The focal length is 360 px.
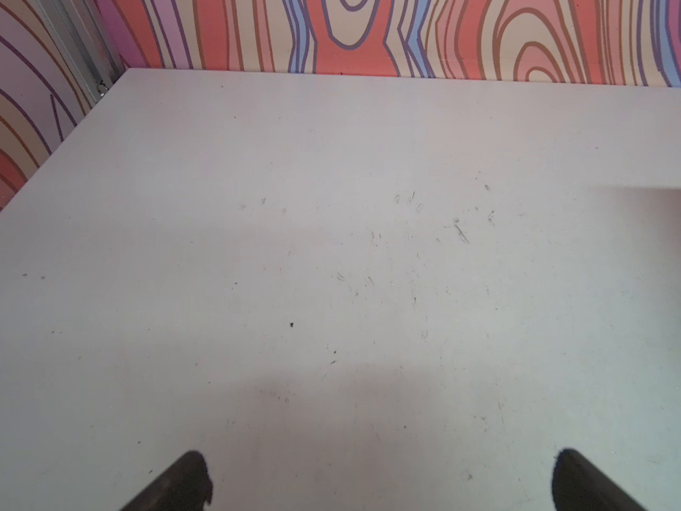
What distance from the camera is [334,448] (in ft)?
0.51

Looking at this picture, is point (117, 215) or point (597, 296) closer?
point (597, 296)

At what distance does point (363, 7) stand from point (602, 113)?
9.95 inches

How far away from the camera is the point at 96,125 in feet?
1.09

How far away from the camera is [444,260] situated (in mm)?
217

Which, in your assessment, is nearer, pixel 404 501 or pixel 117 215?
pixel 404 501

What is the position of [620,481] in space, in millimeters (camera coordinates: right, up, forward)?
(120, -90, 136)

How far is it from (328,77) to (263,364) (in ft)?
0.96

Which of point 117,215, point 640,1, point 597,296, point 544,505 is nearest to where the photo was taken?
point 544,505

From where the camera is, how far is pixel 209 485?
9.9 cm

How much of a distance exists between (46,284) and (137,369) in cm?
8.6

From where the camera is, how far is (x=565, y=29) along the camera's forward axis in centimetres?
35.7

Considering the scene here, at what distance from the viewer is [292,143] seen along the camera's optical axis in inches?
11.93

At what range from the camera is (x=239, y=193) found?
0.27 meters

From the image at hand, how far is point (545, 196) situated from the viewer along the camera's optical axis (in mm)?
249

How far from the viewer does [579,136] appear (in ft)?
0.97

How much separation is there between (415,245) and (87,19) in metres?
0.40

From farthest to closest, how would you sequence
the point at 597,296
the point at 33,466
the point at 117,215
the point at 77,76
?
the point at 77,76 → the point at 117,215 → the point at 597,296 → the point at 33,466

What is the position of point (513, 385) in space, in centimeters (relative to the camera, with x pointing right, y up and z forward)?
(8.6, -6.0, 16.6)

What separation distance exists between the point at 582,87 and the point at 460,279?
28.7 cm

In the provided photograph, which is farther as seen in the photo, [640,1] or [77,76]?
[77,76]

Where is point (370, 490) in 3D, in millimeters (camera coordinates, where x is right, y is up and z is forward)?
(13, -92, 145)

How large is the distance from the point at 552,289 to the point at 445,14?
29.7 centimetres
